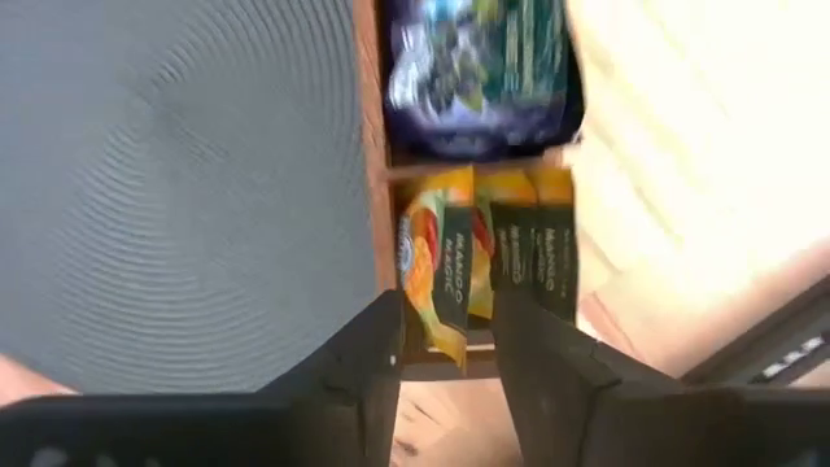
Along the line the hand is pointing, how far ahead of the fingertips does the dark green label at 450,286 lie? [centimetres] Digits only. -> 3.2
